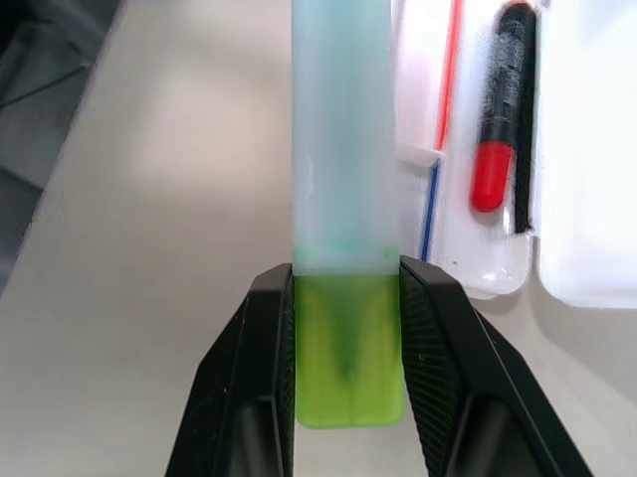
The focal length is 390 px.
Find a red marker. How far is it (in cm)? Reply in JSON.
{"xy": [512, 50], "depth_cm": 20.6}
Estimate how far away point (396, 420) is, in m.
0.090
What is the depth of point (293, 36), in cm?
9.4
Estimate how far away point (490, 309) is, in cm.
19.0
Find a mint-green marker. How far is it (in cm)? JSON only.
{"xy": [345, 231], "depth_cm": 8.7}
